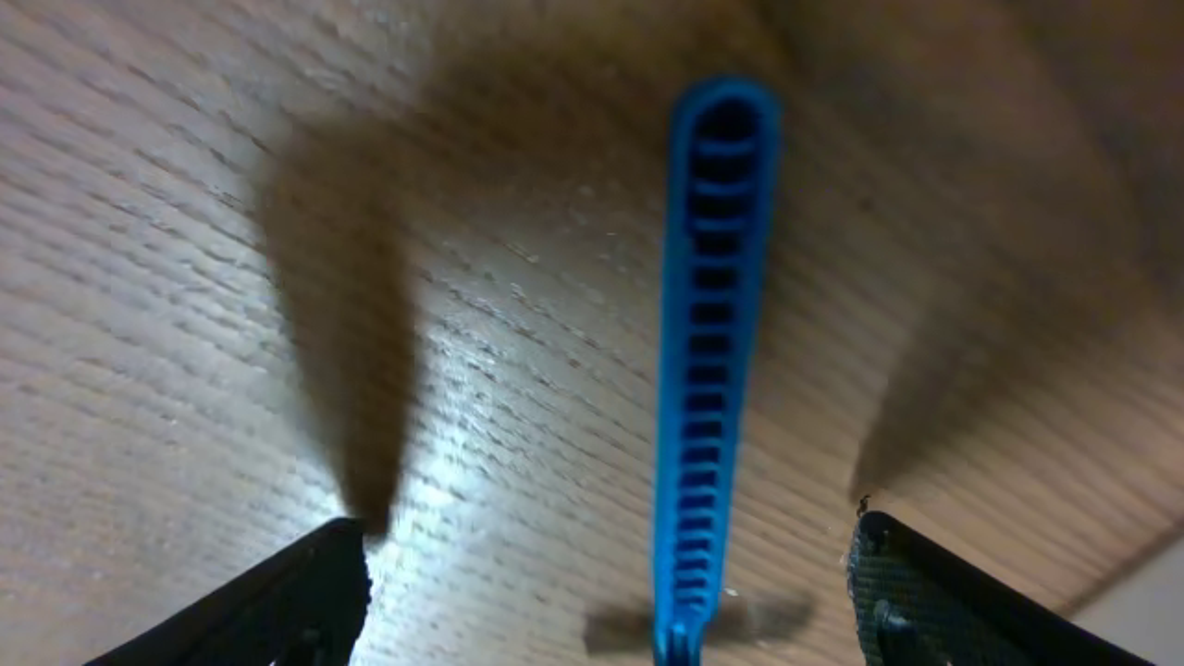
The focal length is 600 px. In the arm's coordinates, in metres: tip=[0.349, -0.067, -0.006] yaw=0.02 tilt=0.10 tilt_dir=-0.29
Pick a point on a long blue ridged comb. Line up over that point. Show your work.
Long blue ridged comb: at (726, 141)
Spot straight below the gripper: (587, 517)
Offset right in the picture: about 0.016 m
Offset up in the picture: about 0.062 m
Picture right, in the arm's axes = (cos(yaw), sin(yaw)) = (cos(0.02), sin(0.02)) = (1.000, 0.020)
Picture up, in the arm's axes = (-sin(yaw), cos(yaw)) = (-0.020, 1.000)
Move = offset right * picture right + offset up * picture up = 0.016 * (1.000, 0.020) + 0.062 * (-0.020, 1.000) = (0.015, 0.062) m
New position = tip + move = (0.349, -0.067) + (0.015, 0.062) = (0.364, -0.005) m
Distance to move = sqrt(0.015^2 + 0.062^2) = 0.064 m
Lined up before the move (within 0.02 m)? 0.064 >= 0.02, so no
